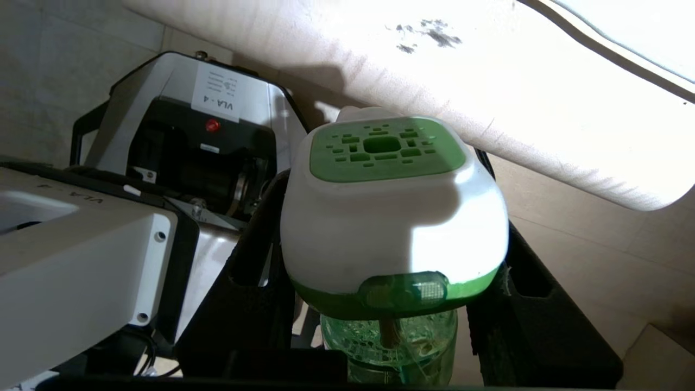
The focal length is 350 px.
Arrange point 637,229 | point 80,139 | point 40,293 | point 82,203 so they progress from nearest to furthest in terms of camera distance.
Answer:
point 40,293
point 82,203
point 80,139
point 637,229

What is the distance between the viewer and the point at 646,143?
0.281 m

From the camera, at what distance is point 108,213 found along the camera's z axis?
0.348 m

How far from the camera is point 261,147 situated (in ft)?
2.910

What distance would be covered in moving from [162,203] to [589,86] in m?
0.441

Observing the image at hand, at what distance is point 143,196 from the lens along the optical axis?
40.8 centimetres

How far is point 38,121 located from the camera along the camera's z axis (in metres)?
1.127

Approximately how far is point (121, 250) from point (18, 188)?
4.80 inches

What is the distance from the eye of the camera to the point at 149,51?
1063mm

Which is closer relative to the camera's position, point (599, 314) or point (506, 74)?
point (506, 74)

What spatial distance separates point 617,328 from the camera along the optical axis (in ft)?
4.696

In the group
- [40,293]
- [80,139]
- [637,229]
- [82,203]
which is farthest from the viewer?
[637,229]

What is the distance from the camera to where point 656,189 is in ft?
0.977

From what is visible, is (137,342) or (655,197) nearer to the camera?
(655,197)

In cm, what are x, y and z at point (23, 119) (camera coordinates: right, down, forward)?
(-105.5, -24.2, 112.5)

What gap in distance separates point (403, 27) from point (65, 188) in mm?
388

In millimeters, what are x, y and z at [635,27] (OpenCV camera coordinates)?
(212, -123, 255)

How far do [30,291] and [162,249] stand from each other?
16.0 centimetres

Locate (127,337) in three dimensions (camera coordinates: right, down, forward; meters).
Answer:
(-0.269, 0.175, 0.421)

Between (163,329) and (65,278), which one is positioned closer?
(65,278)

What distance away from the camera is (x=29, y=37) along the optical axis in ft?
3.456

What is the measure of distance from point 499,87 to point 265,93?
0.686m

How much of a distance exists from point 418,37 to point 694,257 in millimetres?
1715
